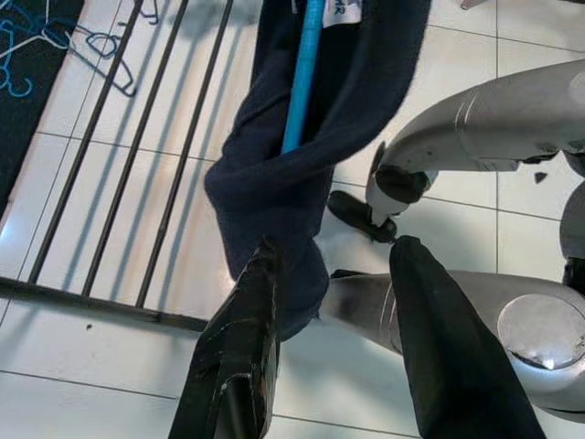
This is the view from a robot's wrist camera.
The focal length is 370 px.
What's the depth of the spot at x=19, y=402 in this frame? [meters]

0.718m

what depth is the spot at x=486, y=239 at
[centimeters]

88.7cm

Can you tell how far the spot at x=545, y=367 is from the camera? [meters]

0.240m

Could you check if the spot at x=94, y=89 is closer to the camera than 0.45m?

No

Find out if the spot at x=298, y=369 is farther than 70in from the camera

No

